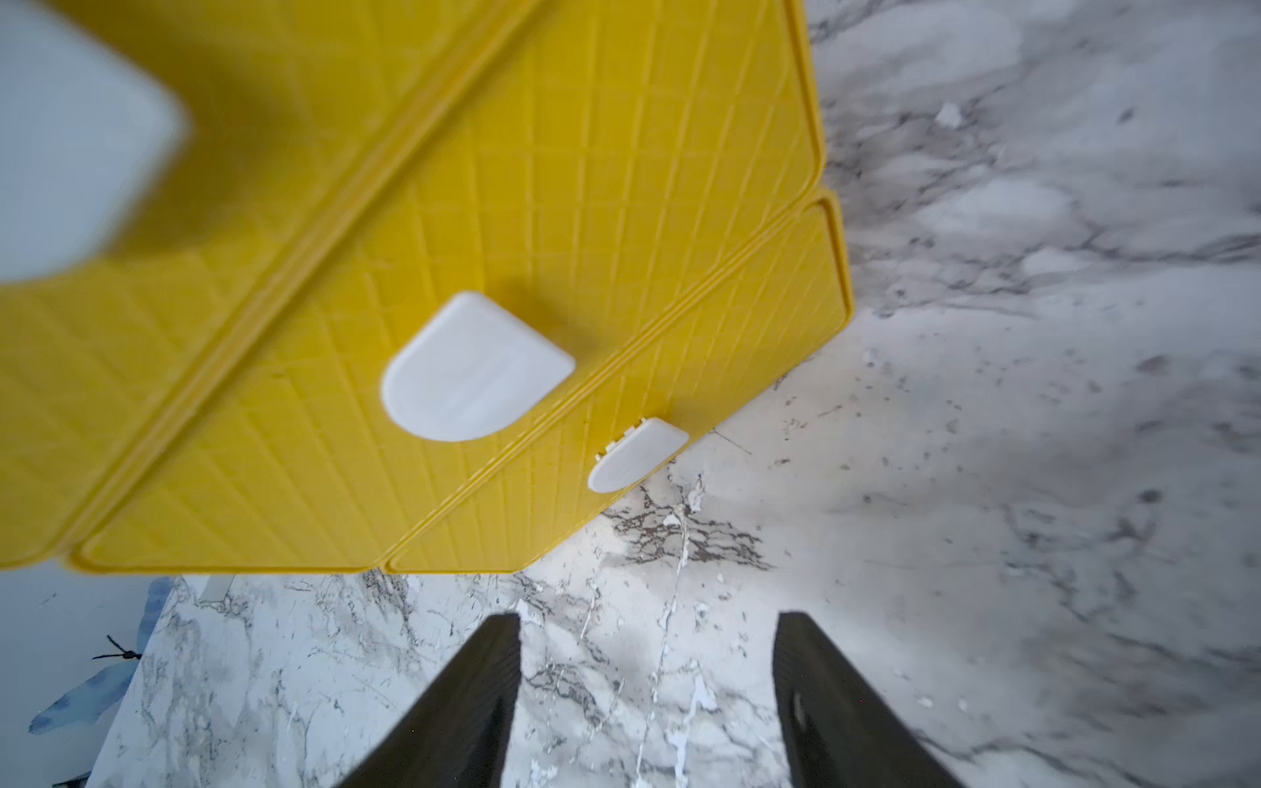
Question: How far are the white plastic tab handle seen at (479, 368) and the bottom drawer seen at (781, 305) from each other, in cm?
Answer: Roughly 9.6 cm in a straight line.

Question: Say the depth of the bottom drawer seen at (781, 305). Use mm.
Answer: Its depth is about 142 mm.

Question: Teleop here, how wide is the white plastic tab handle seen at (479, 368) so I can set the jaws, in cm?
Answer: Maybe 3.5 cm.

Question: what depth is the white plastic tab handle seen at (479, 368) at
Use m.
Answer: The depth is 0.094 m.

